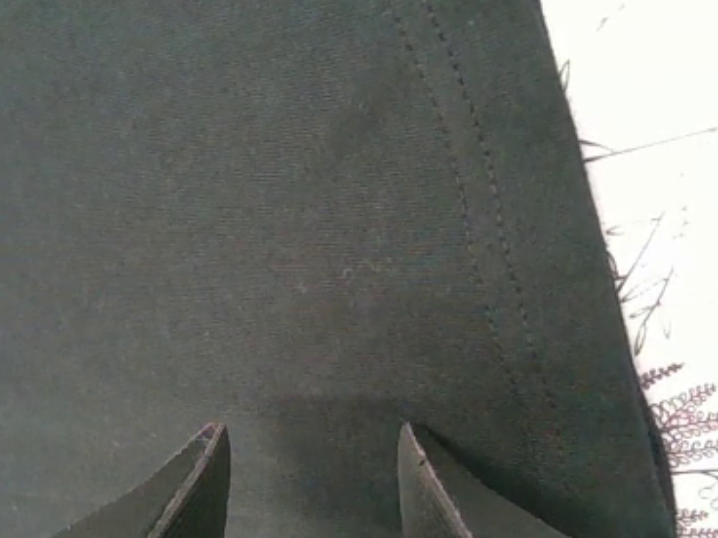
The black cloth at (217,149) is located 0.063 m from the end effector's fingertips.
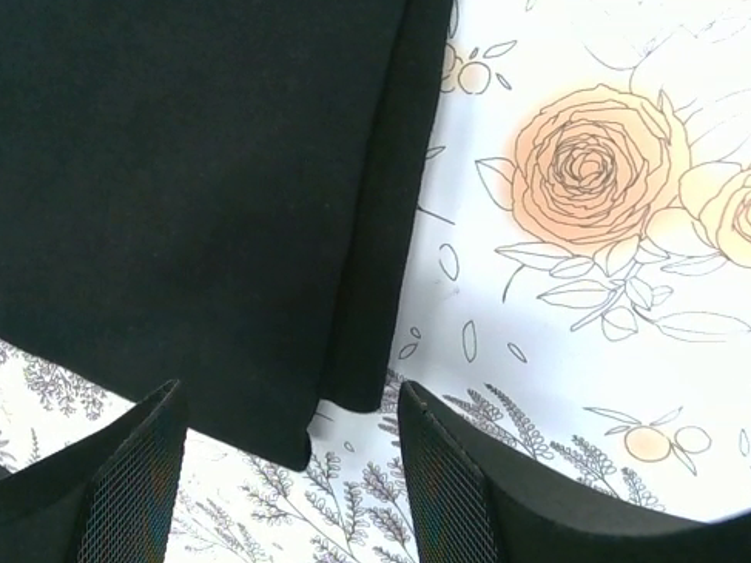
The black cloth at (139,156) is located 0.097 m from the end effector's fingertips.
